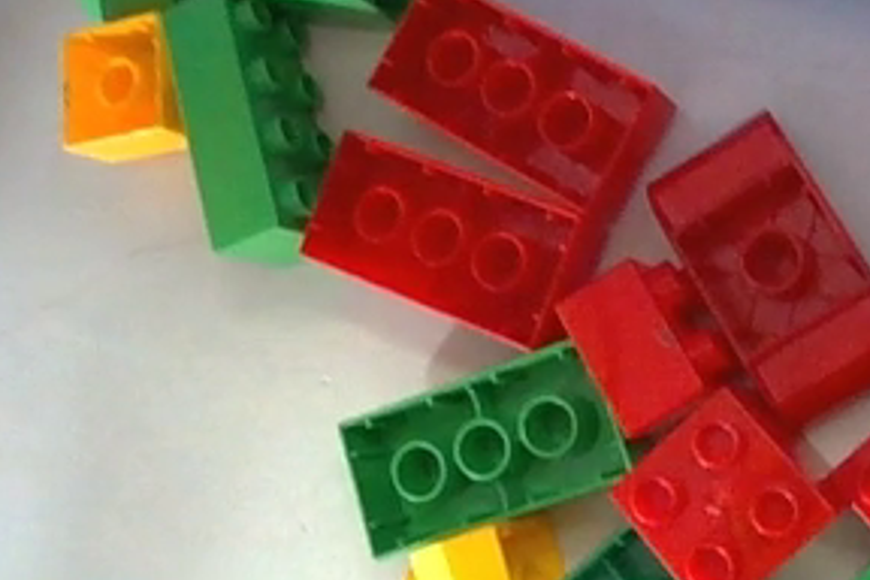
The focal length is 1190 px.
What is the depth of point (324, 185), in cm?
27.8
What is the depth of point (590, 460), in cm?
25.5
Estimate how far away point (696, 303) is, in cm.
24.7
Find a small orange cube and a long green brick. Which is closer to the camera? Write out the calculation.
Small orange cube: pixel (119, 89), depth: about 30.6 cm
Long green brick: pixel (258, 149), depth: about 27.5 cm
Depths: 27.5 < 30.6
Closer: long green brick
